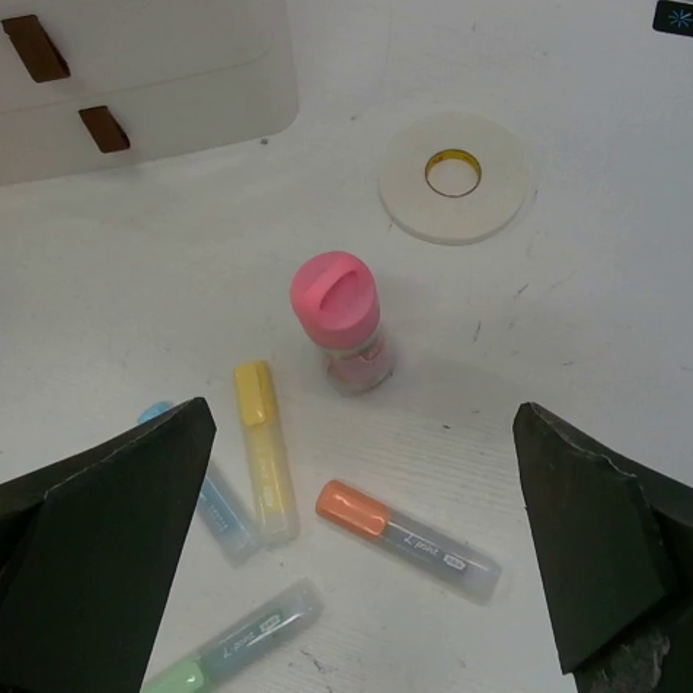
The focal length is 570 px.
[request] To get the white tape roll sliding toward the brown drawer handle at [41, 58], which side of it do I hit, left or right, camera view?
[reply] right
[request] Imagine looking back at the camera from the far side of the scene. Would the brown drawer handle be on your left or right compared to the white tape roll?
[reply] right
